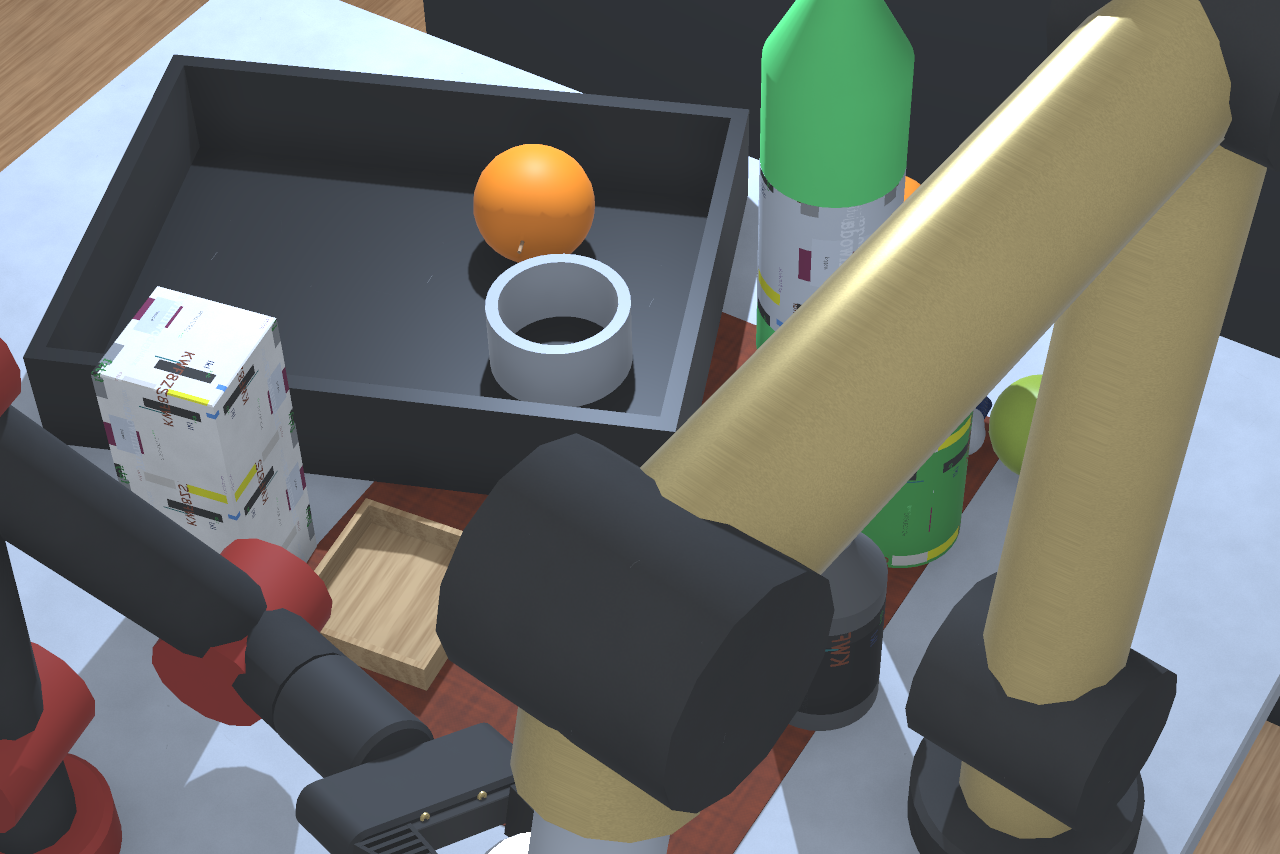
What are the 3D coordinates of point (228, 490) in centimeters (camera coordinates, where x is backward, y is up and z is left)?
(-132.6, -3.5, 22.4)

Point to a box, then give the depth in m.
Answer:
(207, 422), 1.290 m

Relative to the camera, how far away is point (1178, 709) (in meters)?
1.37

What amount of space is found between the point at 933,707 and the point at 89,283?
0.63 meters

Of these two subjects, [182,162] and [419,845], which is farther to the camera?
[182,162]

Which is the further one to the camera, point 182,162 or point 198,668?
point 182,162

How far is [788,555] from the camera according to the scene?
838mm

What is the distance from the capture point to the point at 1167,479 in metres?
1.11

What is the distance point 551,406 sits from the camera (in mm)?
1435

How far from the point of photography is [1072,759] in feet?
3.89

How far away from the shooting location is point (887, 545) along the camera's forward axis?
4.662 ft

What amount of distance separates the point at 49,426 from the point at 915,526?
1.774 ft

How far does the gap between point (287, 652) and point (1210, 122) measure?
0.56 m

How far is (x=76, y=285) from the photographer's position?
1.52m

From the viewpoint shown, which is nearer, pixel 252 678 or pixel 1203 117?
pixel 1203 117

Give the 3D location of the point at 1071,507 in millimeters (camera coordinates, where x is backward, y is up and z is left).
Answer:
(-1116, -37, -198)

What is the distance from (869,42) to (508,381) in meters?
0.33

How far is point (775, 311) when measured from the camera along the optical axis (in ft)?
4.96
